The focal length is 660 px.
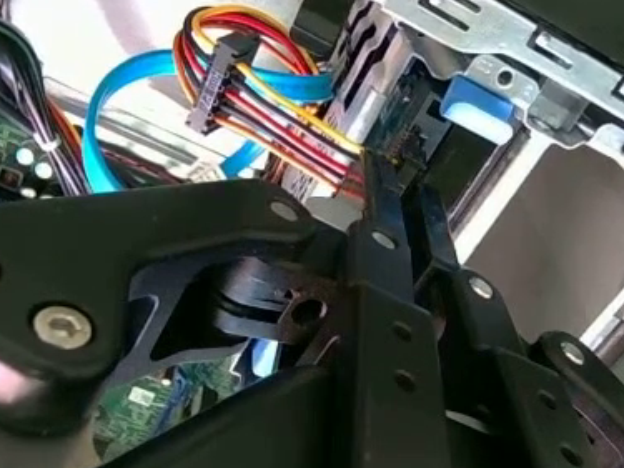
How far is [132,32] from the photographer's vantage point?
0.976ft

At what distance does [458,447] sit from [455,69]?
0.090 metres

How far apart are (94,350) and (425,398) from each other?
3.9cm

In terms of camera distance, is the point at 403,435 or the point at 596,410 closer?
the point at 403,435

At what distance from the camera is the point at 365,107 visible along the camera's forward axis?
164 mm

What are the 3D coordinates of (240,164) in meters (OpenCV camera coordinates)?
(-0.029, -0.028, 0.268)

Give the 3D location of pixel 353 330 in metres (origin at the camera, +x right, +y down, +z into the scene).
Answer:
(0.006, 0.013, 0.089)

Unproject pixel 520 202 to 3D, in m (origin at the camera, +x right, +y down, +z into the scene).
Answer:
(0.089, -0.013, 0.278)

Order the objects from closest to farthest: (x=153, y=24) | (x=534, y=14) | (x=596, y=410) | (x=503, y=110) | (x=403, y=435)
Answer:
(x=403, y=435)
(x=596, y=410)
(x=534, y=14)
(x=503, y=110)
(x=153, y=24)

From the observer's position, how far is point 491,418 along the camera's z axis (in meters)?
0.092

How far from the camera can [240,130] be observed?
159 mm

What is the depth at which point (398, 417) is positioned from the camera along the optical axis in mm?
75

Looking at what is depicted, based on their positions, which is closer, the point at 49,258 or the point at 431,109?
the point at 49,258

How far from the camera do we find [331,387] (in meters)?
0.085

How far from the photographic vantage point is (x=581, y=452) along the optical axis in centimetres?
8.3

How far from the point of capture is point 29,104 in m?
0.234

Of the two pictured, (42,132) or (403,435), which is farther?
(42,132)

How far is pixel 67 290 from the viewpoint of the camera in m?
0.076

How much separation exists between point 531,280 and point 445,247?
0.127 m

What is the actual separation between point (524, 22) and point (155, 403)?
0.322 metres

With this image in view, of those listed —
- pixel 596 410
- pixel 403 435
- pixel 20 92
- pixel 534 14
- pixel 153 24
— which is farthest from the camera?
pixel 153 24

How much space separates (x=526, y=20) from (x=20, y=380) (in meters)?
0.110

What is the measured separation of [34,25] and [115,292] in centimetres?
25.8
